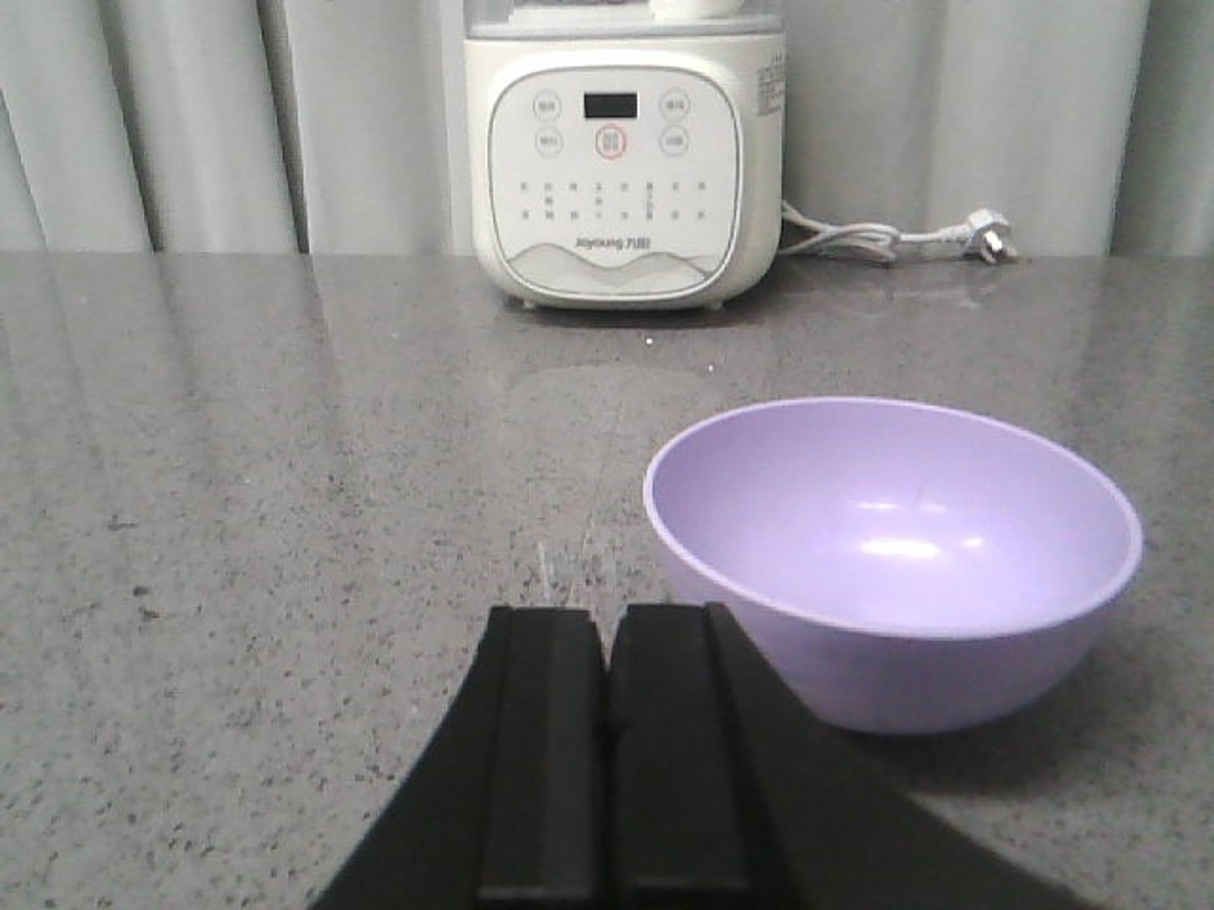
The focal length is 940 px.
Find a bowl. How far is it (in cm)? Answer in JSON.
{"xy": [924, 560], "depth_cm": 31.5}
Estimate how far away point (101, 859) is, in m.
0.234
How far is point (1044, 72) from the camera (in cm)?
68.1
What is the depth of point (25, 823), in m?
0.245
